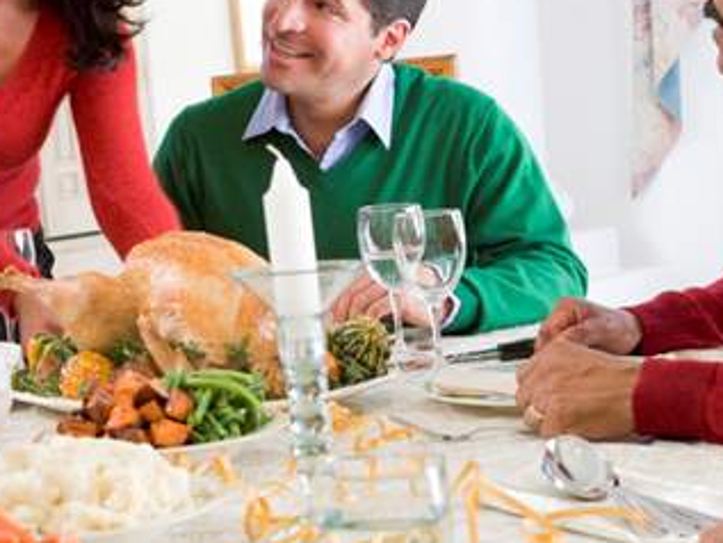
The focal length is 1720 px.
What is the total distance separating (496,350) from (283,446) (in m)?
0.50

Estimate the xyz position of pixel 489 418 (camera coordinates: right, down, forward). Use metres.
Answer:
(0.13, 0.15, 1.79)

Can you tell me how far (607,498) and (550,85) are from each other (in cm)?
480

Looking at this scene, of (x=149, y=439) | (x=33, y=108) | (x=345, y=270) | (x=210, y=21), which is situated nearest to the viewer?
(x=345, y=270)

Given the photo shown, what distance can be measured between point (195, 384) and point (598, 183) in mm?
4546

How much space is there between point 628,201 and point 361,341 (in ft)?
13.7

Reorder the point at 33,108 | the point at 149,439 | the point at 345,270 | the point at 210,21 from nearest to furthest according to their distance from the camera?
the point at 345,270
the point at 149,439
the point at 33,108
the point at 210,21

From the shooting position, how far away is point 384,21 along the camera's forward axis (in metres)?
2.77

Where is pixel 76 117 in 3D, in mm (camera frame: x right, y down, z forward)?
(-458, -249, 2738)

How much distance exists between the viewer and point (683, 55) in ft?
18.2

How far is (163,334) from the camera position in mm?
1831

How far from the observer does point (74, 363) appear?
1883 millimetres

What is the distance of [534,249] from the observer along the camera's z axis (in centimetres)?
274

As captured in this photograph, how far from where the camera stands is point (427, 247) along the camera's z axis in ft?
6.17

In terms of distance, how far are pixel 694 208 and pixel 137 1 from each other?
133 inches

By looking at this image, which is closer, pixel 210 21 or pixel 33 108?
pixel 33 108

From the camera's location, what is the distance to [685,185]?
572cm

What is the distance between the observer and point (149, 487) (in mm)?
1318

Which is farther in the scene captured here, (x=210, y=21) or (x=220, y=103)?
(x=210, y=21)

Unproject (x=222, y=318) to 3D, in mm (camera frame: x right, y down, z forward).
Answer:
(-148, 50, 1829)

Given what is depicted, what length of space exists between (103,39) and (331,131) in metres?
0.45

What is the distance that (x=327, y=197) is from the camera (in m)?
2.85

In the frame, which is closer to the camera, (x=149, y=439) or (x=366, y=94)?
(x=149, y=439)
